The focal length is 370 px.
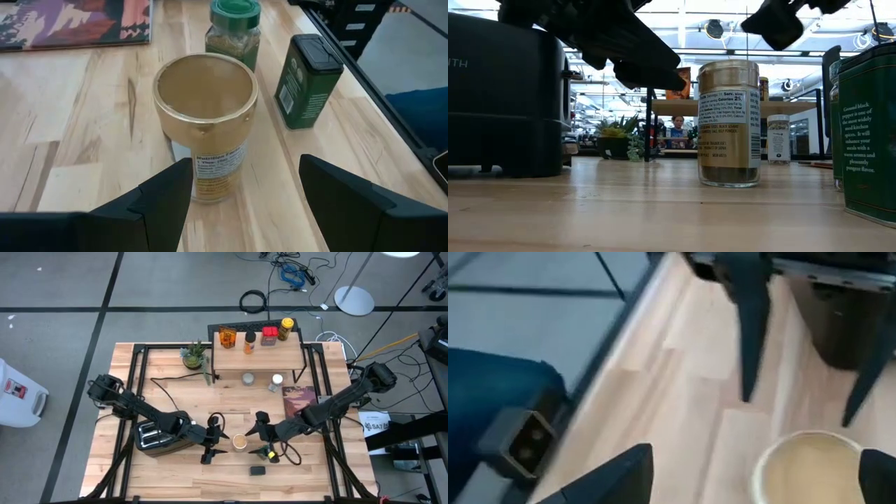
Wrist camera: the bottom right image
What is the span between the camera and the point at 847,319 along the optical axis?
294 millimetres

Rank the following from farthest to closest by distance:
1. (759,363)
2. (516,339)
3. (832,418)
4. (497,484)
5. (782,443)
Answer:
1. (516,339)
2. (497,484)
3. (832,418)
4. (759,363)
5. (782,443)

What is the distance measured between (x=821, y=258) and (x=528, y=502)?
281mm

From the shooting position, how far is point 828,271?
0.195m

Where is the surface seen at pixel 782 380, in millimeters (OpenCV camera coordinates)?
(106, 3, 338)

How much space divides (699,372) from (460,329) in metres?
1.968

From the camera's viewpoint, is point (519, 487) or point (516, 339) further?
point (516, 339)

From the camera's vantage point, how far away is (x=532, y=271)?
2.288 m

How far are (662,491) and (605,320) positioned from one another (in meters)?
1.582

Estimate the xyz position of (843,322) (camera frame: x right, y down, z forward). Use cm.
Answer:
(14.6, -4.7, 29.8)

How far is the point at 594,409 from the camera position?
0.364 meters

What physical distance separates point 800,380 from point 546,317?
5.823ft

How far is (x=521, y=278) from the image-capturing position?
2.258m

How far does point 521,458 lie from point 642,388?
125 mm

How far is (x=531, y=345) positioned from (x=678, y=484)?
164.0 cm

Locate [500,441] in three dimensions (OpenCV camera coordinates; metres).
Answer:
(-0.125, 0.048, 0.288)

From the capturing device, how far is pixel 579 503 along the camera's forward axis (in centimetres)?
7.1

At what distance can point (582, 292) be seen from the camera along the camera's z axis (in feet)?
6.590

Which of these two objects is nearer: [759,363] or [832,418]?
[759,363]

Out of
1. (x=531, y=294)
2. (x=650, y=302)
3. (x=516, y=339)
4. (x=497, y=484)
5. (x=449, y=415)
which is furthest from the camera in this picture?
(x=531, y=294)

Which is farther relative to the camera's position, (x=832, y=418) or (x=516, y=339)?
(x=516, y=339)

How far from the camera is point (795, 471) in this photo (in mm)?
161

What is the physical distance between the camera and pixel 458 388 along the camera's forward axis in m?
0.658
